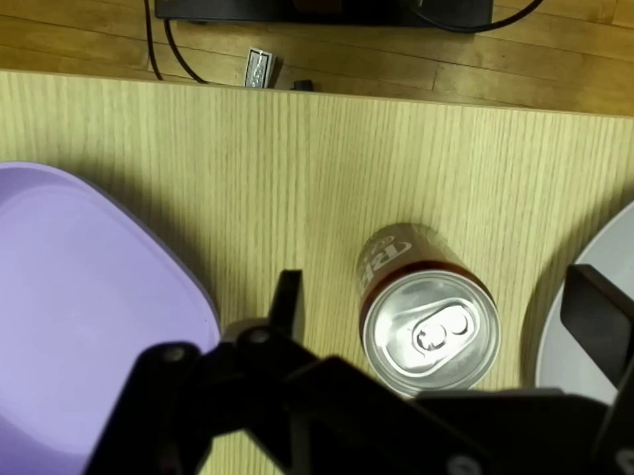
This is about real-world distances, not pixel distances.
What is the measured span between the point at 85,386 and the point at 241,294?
0.387 feet

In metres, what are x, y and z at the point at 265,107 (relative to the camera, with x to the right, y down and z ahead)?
(-0.029, -0.075, 0.278)

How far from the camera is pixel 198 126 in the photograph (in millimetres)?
284

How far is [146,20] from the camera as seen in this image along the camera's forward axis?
3.229 feet

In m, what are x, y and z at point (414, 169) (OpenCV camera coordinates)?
(0.057, -0.040, 0.280)

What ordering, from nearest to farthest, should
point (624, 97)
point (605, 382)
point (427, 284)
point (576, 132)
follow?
point (427, 284) < point (576, 132) < point (605, 382) < point (624, 97)

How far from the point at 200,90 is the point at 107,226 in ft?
0.322

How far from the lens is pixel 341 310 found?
30.1 cm

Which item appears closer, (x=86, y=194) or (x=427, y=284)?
(x=427, y=284)

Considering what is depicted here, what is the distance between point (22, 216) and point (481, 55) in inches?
34.79

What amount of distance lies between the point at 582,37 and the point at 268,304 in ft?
3.041

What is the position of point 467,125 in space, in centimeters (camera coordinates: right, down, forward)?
(8.6, -6.4, 27.3)

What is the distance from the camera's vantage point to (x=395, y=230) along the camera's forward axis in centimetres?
26.1

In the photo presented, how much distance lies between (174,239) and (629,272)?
0.274 metres

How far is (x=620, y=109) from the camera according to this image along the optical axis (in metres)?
0.942

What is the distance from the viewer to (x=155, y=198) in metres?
0.294

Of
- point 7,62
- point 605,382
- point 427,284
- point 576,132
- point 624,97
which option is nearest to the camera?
point 427,284

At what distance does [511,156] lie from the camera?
0.275 m

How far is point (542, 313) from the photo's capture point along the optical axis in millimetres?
292

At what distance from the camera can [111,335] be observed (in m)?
0.310

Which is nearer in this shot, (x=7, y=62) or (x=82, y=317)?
(x=82, y=317)

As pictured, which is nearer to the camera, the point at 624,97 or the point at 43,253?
the point at 43,253

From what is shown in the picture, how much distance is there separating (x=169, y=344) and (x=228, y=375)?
0.049ft
